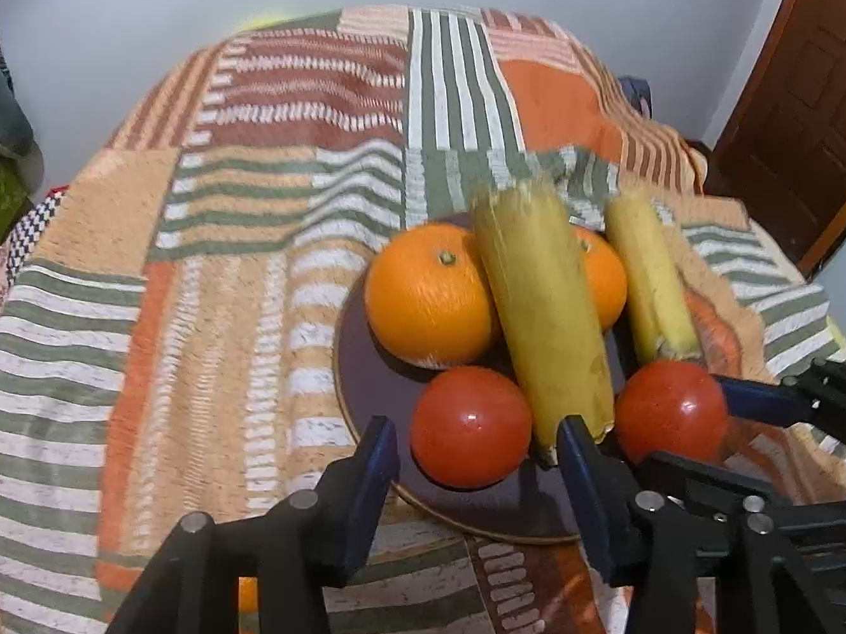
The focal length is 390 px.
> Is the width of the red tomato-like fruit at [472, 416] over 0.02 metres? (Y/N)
Y
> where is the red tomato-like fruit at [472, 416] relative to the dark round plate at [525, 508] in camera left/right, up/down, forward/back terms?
0.021 metres left; 0.042 metres up; 0.012 metres back
